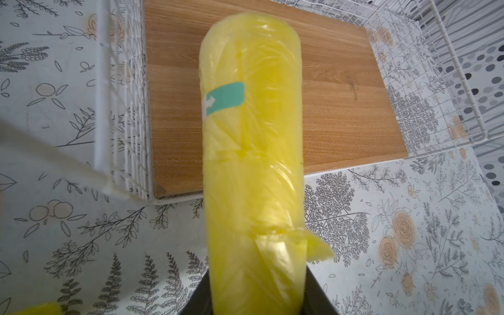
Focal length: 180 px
Check the length of the teal label. Use millimeters. -> 21 mm.
I want to know how far the yellow roll is from the camera. Use millimeters. -> 71 mm.
distance camera the bottom board
Use millimeters. -> 210 mm.
